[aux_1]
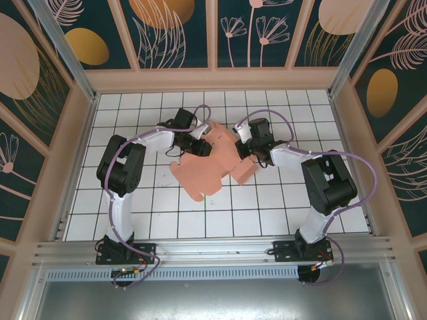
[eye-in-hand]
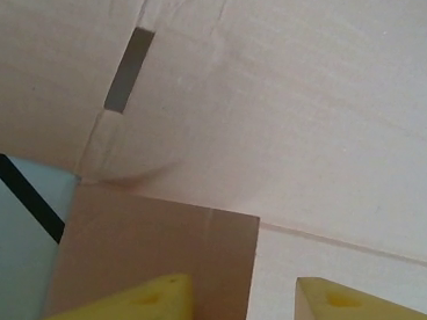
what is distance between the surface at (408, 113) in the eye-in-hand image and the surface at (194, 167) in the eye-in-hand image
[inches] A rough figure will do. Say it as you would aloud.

three inches

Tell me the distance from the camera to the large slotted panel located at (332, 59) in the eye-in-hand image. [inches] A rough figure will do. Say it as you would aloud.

five inches

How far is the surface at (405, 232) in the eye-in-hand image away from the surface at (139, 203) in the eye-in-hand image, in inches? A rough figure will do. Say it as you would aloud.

four inches

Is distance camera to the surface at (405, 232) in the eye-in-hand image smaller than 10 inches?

yes

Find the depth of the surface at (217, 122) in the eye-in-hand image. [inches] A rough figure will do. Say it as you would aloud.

five inches

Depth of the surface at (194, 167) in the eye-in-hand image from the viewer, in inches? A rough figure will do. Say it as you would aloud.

five inches

